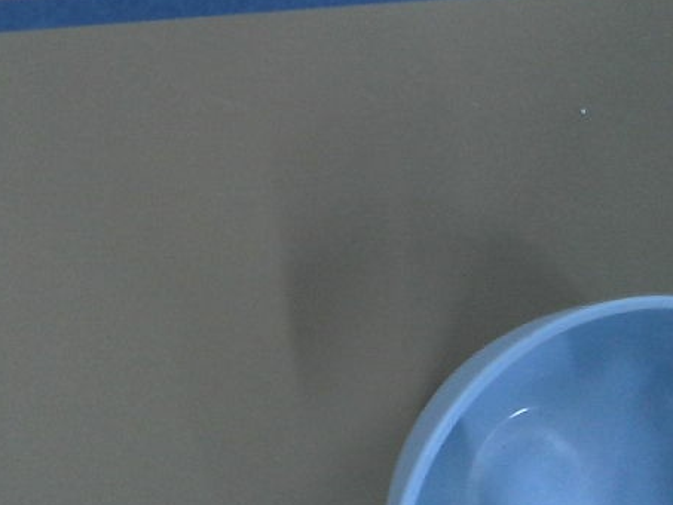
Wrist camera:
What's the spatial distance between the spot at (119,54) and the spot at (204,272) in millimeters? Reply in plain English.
The distance is about 70 millimeters.

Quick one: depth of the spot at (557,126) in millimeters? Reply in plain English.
The spot at (557,126) sits about 231 millimeters away.

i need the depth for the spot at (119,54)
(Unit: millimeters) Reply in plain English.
Maybe 201 millimeters.

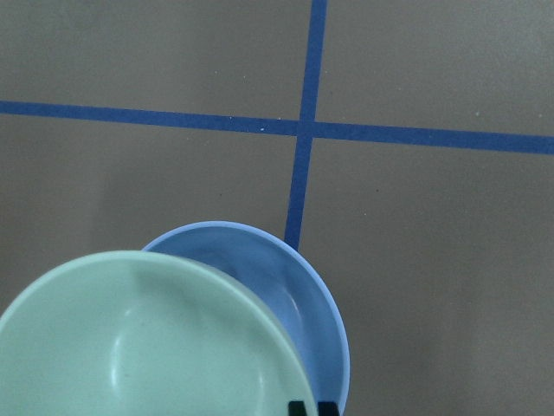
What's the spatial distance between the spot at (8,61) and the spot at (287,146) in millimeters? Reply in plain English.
The distance is about 234 millimeters.

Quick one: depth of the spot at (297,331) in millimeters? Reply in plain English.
The spot at (297,331) sits about 228 millimeters away.

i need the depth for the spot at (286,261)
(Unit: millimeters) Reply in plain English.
Maybe 208 millimeters.

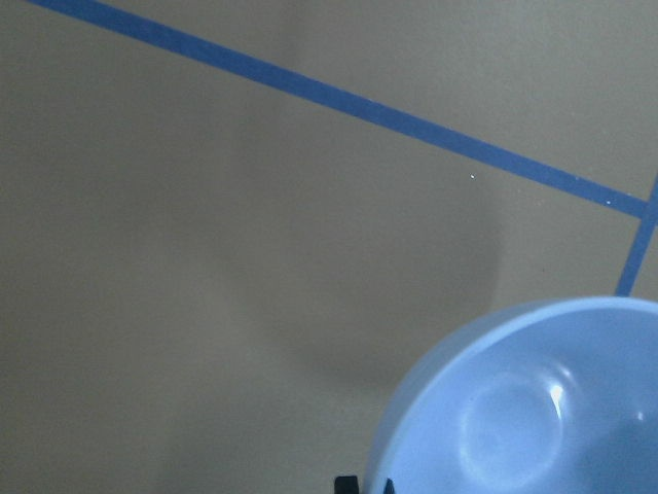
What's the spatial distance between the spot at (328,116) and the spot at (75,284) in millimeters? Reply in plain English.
The distance is about 142 millimeters.

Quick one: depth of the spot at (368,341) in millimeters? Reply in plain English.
The spot at (368,341) sits about 247 millimeters away.

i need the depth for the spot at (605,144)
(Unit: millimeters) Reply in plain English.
Maybe 254 millimeters.

